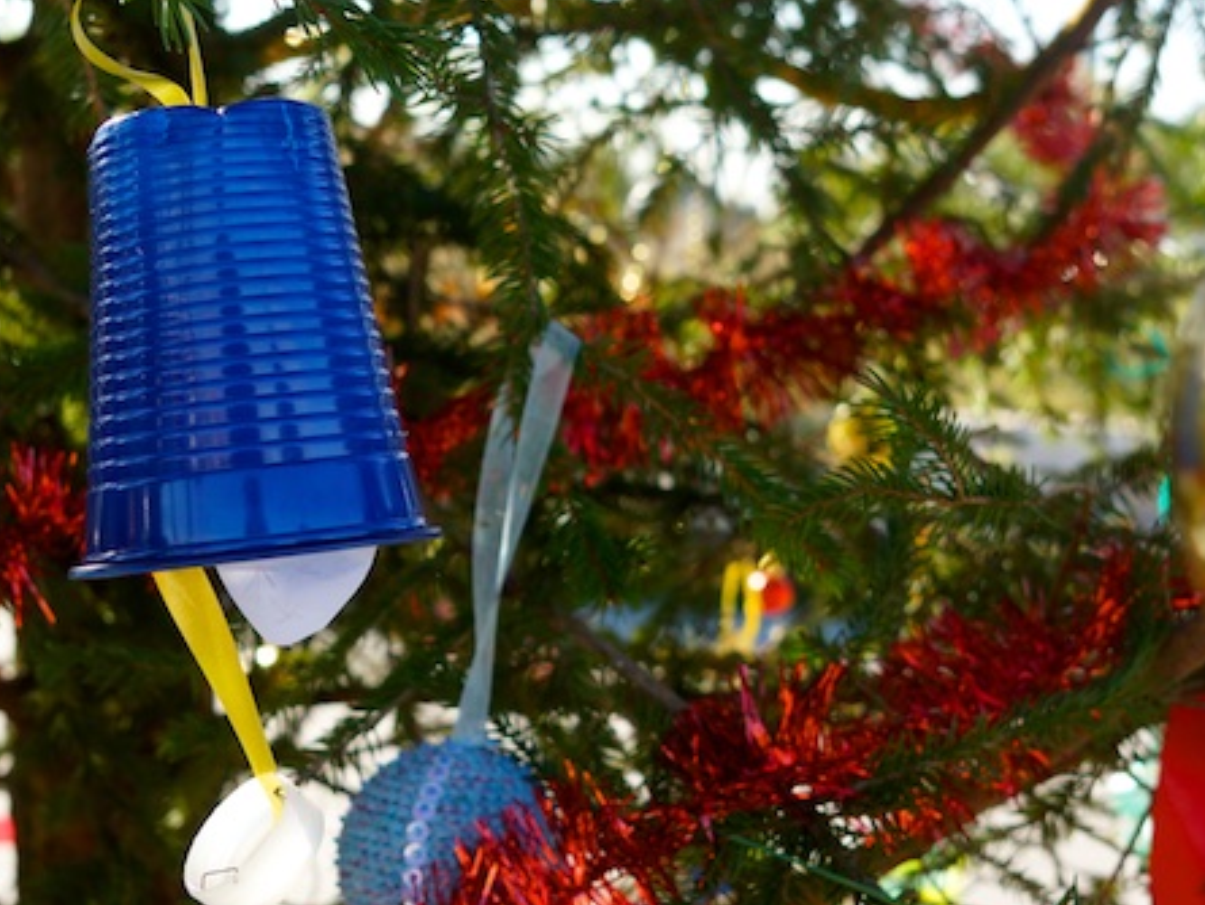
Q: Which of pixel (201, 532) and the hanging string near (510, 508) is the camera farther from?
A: The hanging string near (510, 508)
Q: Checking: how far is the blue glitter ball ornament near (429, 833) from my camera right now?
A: 50.8cm
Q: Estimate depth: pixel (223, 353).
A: 45.5cm
